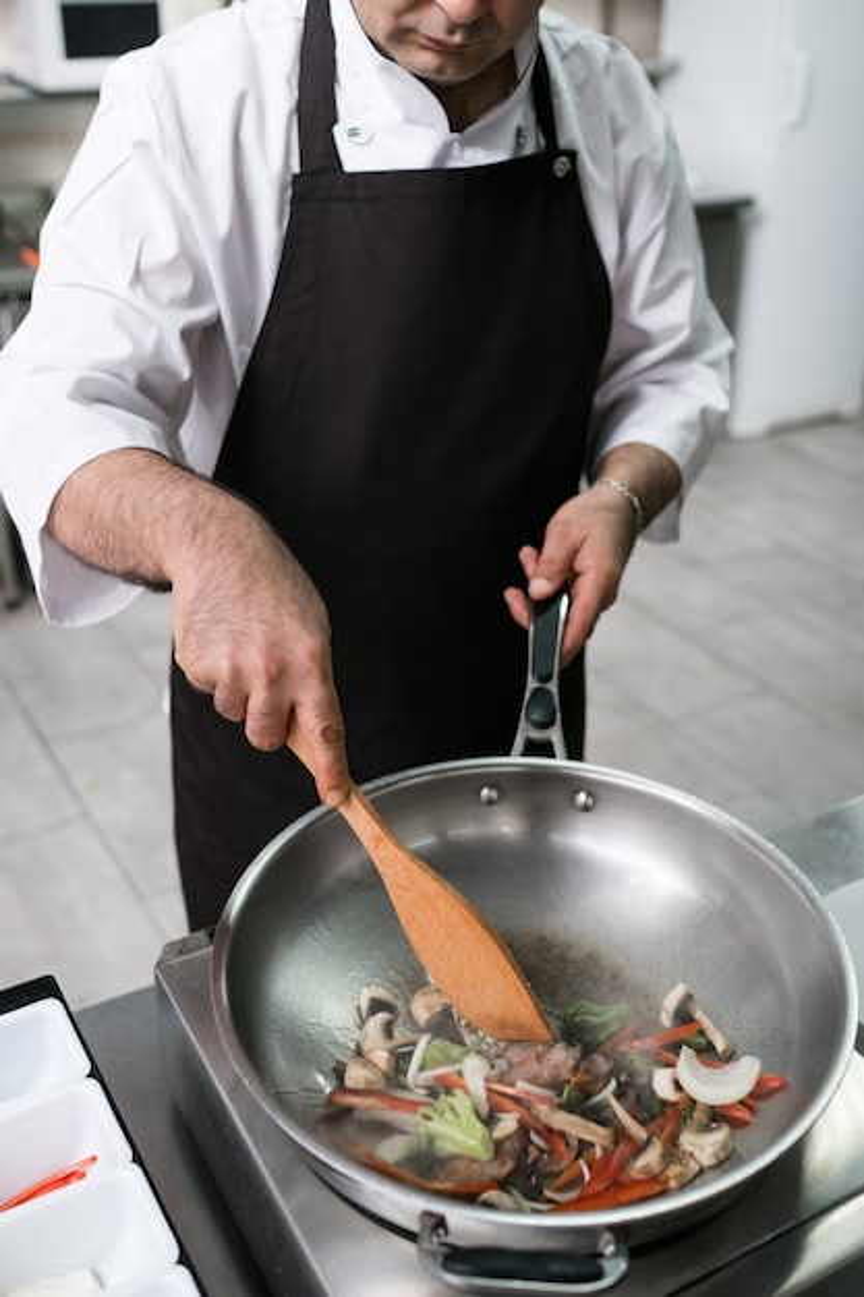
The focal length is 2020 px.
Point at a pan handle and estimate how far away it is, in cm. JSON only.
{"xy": [521, 1264], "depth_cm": 95.1}
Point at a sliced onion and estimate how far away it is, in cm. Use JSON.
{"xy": [717, 1078], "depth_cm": 109.7}
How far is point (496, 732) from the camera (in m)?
1.681
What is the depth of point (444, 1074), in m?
1.116
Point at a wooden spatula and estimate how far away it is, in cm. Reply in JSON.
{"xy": [444, 927], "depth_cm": 115.4}
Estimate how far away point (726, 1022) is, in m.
1.157
